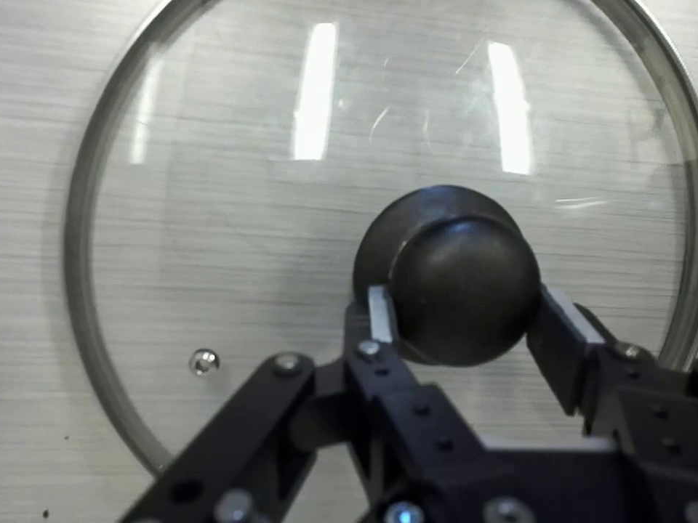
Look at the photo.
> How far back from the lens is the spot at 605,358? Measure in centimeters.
12.4
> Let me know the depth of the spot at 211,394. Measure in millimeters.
211
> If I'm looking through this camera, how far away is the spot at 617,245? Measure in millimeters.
227
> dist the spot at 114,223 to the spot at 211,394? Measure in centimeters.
7.5
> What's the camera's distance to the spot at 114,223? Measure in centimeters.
19.9
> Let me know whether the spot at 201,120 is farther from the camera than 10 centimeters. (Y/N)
Y
